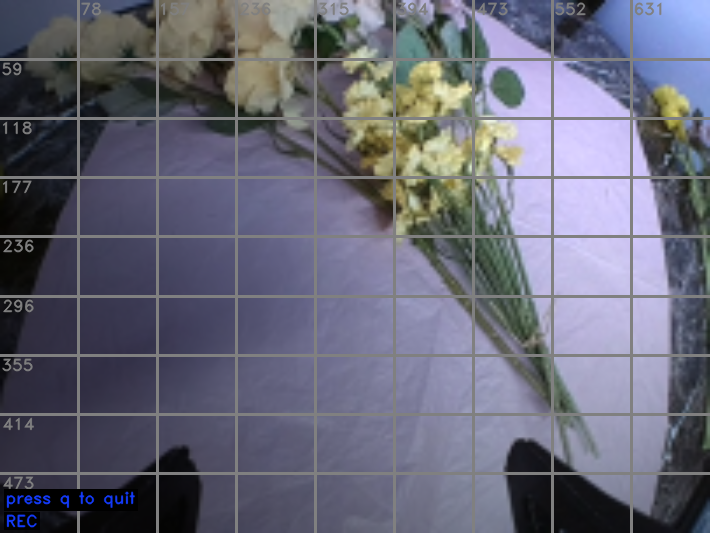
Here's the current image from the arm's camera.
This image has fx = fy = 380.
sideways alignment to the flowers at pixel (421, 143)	Right by 0.04 m
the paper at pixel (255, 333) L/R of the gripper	Left
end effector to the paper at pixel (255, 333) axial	0.11 m
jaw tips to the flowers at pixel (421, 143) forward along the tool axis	0.15 m
